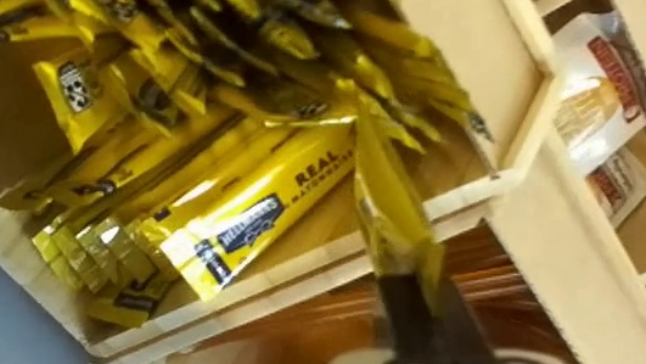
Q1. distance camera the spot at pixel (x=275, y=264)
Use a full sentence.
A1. The distance between the lens and the spot at pixel (x=275, y=264) is 11.7 in.

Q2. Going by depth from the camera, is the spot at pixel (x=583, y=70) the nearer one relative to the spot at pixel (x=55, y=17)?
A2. no

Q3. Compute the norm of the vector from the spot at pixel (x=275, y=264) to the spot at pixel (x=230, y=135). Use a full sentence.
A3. Taking depth into account, the spot at pixel (x=275, y=264) and the spot at pixel (x=230, y=135) are 1.8 in apart.

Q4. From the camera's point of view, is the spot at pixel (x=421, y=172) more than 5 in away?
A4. yes

